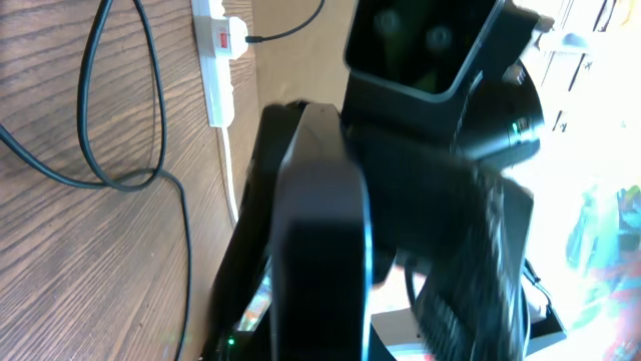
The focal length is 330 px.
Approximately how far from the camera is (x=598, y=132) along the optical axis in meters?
0.946

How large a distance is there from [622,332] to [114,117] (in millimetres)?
1963

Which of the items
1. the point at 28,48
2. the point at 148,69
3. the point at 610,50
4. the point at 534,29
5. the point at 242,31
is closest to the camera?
the point at 534,29

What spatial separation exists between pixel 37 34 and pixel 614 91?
1208 mm

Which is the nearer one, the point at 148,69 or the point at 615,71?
the point at 148,69

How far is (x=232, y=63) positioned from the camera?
59.4cm

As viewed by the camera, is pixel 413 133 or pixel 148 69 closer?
pixel 413 133

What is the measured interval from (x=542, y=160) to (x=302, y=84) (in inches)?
30.13

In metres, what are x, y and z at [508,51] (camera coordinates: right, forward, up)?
(0.065, 0.113, 0.045)

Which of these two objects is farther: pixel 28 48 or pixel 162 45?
pixel 162 45

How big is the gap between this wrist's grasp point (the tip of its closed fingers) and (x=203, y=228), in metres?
0.407

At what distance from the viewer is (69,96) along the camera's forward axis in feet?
0.688

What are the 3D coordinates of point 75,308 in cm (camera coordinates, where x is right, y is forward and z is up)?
(-16.7, 21.9, -8.6)

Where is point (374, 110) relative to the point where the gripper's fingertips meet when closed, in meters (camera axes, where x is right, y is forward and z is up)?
(0.022, 0.037, 0.062)

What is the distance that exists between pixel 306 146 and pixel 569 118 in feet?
3.706

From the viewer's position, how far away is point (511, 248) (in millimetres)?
98

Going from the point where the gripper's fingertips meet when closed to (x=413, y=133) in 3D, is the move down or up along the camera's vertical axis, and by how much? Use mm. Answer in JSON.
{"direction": "up", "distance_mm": 53}

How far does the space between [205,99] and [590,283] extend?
59.94 inches

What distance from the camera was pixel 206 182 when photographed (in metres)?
0.476

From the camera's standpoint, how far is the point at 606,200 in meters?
1.062

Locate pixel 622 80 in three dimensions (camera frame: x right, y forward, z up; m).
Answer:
(0.814, 0.871, 0.271)

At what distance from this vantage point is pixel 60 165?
203 millimetres

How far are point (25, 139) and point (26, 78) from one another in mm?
34

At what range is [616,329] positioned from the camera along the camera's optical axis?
4.485ft

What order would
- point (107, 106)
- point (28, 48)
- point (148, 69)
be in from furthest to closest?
point (148, 69) → point (107, 106) → point (28, 48)

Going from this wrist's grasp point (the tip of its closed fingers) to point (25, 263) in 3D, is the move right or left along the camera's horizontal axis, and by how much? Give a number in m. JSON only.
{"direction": "left", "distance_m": 0.164}

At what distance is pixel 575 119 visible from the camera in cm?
92.6
